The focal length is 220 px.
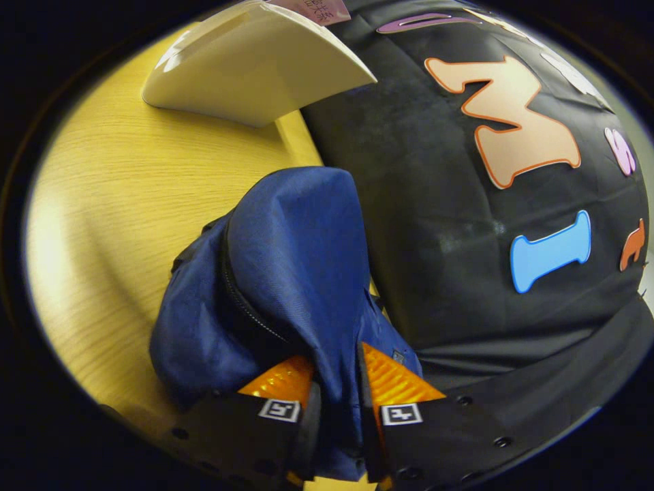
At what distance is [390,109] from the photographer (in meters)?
0.38

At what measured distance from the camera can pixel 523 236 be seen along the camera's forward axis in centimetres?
33.6

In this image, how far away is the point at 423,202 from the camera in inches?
16.41

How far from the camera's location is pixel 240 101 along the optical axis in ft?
0.58

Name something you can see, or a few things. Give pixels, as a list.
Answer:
- blue schoolbag [285, 273]

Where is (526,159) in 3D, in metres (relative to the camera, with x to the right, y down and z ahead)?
(0.420, -0.221, 0.283)

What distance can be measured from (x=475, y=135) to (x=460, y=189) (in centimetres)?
14.7

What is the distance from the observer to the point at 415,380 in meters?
0.08

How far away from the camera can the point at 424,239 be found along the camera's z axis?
43.6cm

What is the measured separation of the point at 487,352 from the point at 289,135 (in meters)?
0.78

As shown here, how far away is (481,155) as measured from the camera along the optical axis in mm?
334

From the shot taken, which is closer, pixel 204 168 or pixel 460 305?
pixel 204 168

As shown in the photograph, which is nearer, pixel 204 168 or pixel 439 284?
pixel 204 168

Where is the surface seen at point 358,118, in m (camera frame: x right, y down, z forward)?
(0.061, -0.327, 0.414)

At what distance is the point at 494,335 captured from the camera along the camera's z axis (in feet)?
1.34

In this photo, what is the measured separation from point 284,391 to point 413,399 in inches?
2.22

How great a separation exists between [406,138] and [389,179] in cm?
11.4

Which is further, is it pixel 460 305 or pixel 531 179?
pixel 460 305
